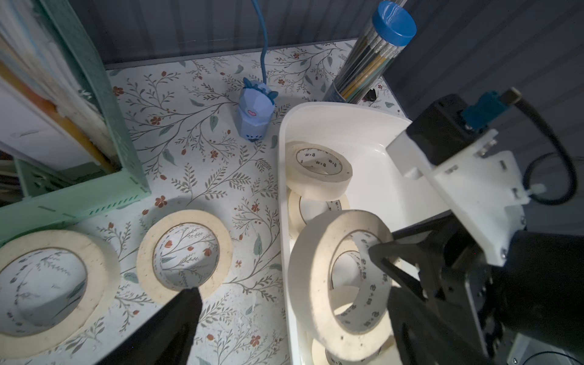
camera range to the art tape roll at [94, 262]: 23.6 cm.
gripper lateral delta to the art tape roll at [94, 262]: 22.8 cm left.
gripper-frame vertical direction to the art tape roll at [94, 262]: Down.
